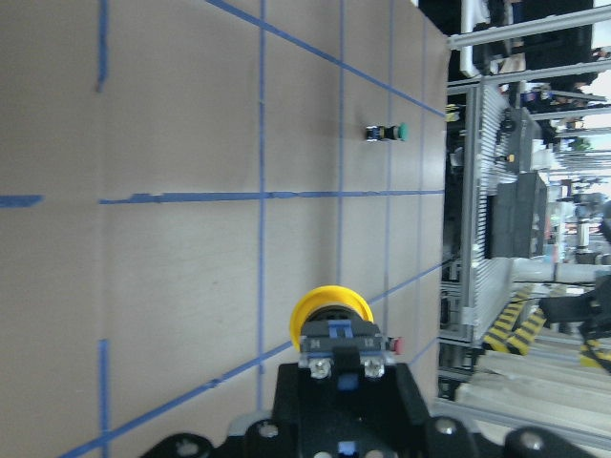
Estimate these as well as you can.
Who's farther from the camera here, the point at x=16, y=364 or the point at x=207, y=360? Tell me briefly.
The point at x=207, y=360 lies farther out.
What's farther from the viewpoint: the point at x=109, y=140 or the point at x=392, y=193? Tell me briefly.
The point at x=392, y=193.
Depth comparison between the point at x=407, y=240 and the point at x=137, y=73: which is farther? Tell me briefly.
My answer is the point at x=407, y=240.
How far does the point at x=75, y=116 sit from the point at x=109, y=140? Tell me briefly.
Looks like 1.5 in.
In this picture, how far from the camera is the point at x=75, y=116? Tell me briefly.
That's 15.9 in.
